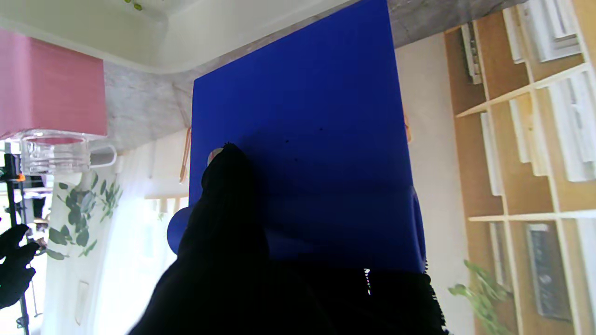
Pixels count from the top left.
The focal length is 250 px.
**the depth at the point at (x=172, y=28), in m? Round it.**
Looks like 0.22 m.

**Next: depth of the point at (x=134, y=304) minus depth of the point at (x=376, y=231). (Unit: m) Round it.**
Depth difference is 0.59 m.

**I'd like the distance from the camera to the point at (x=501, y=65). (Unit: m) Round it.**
It's about 0.26 m away.

